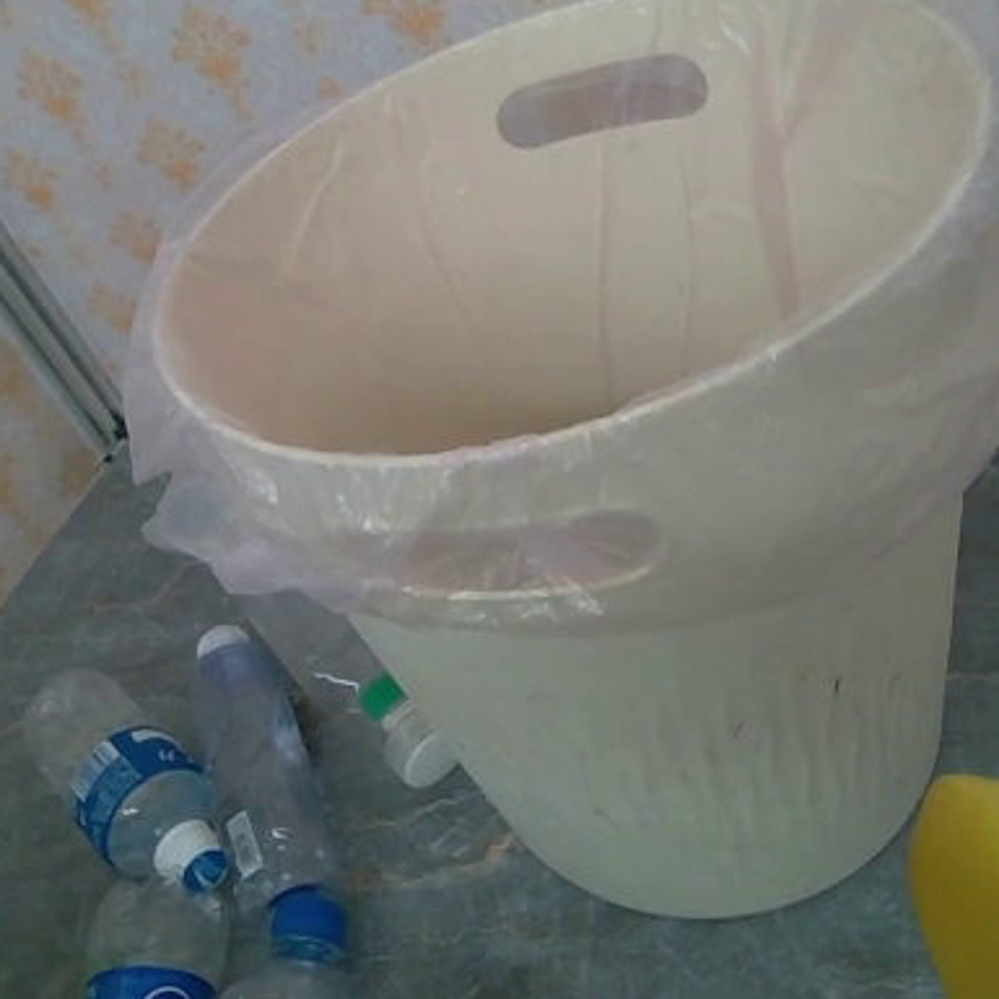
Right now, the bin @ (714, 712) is 23.6 cm from the gripper tips.
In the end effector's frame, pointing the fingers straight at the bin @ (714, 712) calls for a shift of 9.1 cm right and 13.4 cm down.
